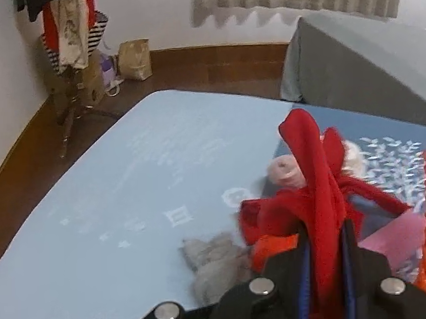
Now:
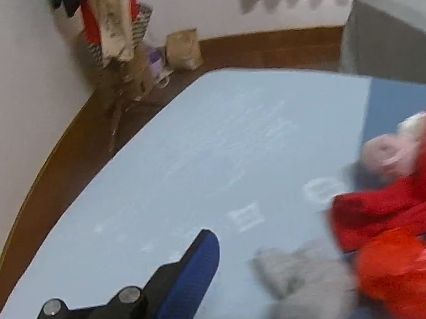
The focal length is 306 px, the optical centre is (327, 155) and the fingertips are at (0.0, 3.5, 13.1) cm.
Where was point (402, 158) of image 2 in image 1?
[297, 173]
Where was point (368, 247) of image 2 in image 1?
[261, 239]
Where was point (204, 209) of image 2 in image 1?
[146, 209]
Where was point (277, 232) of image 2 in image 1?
[200, 228]
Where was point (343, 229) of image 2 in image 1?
[247, 227]
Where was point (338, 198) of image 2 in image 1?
[244, 203]
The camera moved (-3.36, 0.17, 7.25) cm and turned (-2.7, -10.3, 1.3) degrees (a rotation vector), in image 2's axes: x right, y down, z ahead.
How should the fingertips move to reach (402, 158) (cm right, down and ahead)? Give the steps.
In image 1: (297, 173)
Lens distortion: small
Without the rotation = (297, 173) rotated by (2.7, 10.3, -1.3) degrees = (352, 159)
Shift in x = 352 − 402 = -50 px
Pixels from centre = 352 − 327 = 25 px
Depth = (focal length × move right − pixels from centre × move ahead) ÷ shift = (306 × (-3.36) − 25 × 7.25) ÷ (-50) = (-1028.16 − 181.25) ÷ (-50) = -1209.41 ÷ (-50) = 24.2 cm
Right of the camera ≈ 6.1 cm
Down from the camera ≈ 0.2 cm
Offset = (right, down, depth) − fingertips = (6.1, 0.2, 24.2) − (0.0, 3.5, 13.1) = (6.1, -3.3, 11.1) cm
Between the fingers? no
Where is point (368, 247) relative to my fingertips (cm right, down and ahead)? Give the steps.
In image 1: (261, 239)
Lens distortion: too large to triangulate
Depth by eye ≈ 18.3 cm
Right of the camera ≈ 2.6 cm
Down from the camera ≈ 5.7 cm
Offset = (right, down, depth) − fingertips = (2.6, 5.7, 18.3) − (0.0, 3.5, 13.1) = (2.6, 2.2, 5.2) cm
Between the fingers? no
